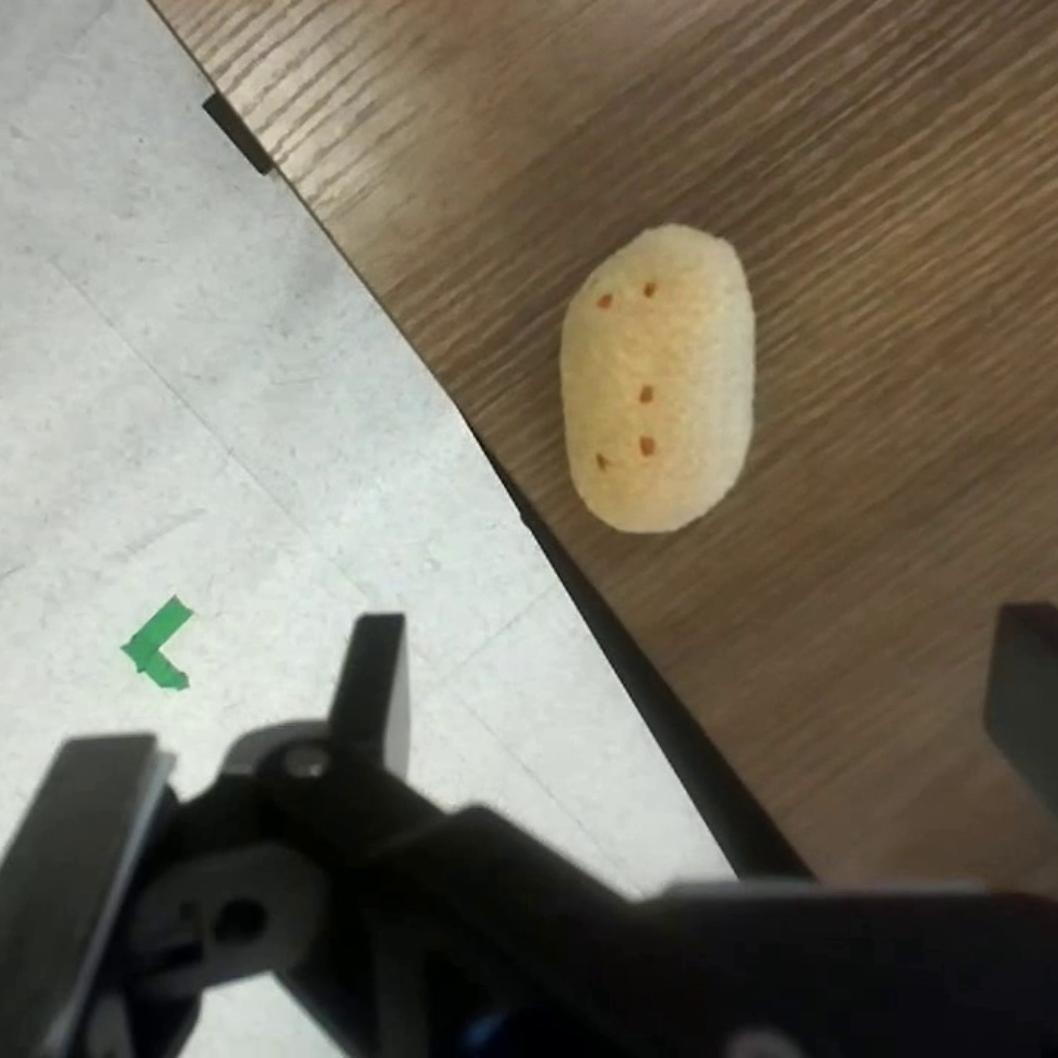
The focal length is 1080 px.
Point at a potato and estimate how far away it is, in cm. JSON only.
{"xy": [661, 318], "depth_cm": 20.2}
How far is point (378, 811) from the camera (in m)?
0.104
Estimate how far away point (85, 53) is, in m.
0.892
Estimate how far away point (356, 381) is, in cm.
94.4
